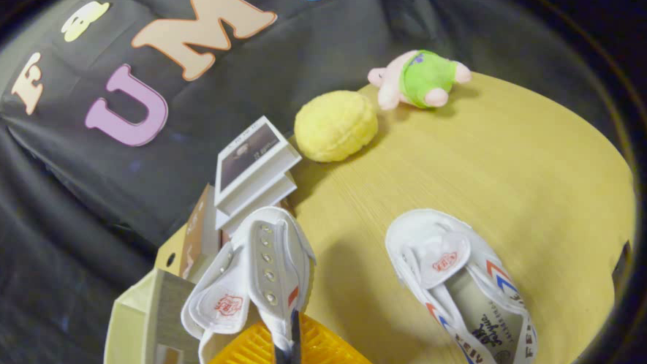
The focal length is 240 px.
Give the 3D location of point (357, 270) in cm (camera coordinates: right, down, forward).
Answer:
(4.5, 12.2, 27.5)

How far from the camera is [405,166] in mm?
370

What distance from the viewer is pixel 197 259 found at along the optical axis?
363 millimetres

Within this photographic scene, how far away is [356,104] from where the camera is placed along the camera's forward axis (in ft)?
1.370

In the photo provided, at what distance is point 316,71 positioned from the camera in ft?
2.333

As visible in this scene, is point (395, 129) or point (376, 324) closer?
point (376, 324)

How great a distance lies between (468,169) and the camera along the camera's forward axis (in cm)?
29.9

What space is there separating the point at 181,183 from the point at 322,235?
27.98 inches

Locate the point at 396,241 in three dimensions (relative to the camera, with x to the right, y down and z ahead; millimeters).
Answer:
(75, 66, 227)

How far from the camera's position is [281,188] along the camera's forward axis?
1.347 feet

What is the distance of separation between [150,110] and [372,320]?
0.905 meters

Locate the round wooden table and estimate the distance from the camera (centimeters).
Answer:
(476, 161), 30.0 centimeters

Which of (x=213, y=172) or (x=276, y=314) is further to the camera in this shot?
(x=213, y=172)

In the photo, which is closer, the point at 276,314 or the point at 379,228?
the point at 276,314

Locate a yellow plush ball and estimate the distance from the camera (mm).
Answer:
(336, 126), 405 mm

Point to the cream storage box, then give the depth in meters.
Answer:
(125, 348), 0.189 meters

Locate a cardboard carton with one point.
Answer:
(187, 242)

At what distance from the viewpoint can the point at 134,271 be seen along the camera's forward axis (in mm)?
706

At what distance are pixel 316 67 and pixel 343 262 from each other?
68.6 centimetres

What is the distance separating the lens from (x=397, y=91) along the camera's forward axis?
1.378 ft

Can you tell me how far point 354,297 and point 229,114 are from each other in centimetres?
73.4
